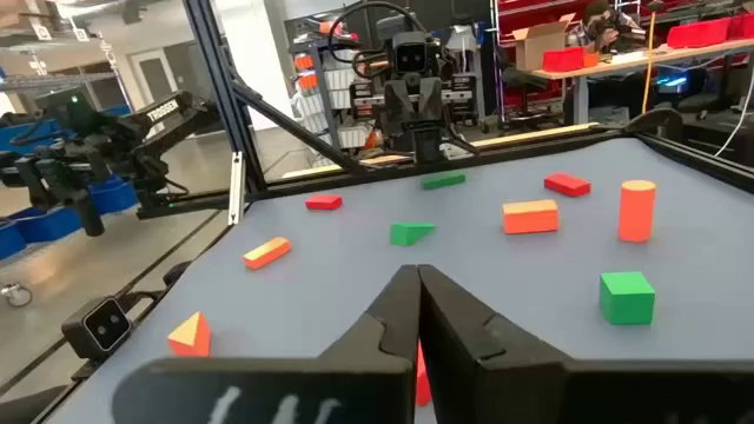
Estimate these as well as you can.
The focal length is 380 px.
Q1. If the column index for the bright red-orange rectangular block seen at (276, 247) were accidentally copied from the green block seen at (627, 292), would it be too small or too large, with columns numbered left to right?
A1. Too large

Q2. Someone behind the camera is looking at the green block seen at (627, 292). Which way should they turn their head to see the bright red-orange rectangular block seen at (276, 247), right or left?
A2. Left

